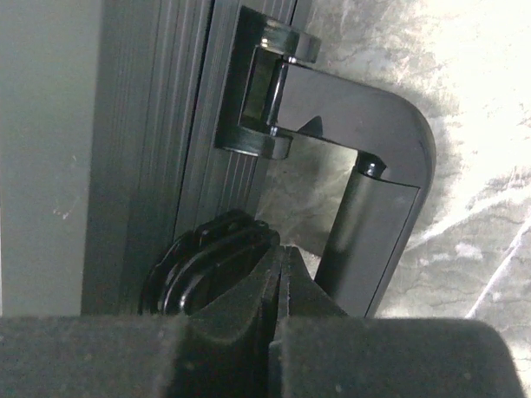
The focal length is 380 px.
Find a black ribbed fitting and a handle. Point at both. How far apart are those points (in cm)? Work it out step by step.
Black ribbed fitting: pixel (201, 273), depth ≈ 10.9 cm
Handle: pixel (375, 182), depth ≈ 11.7 cm
Difference across the image ≈ 5.8 cm
Depth difference = 11.7 - 10.9 = 0.8 cm
Straight-line distance = √(difference across the image² + depth difference²) = √(5.8² + 0.8²) = 5.9 cm
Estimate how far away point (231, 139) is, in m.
0.10
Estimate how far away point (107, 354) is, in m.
0.03
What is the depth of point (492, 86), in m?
0.12
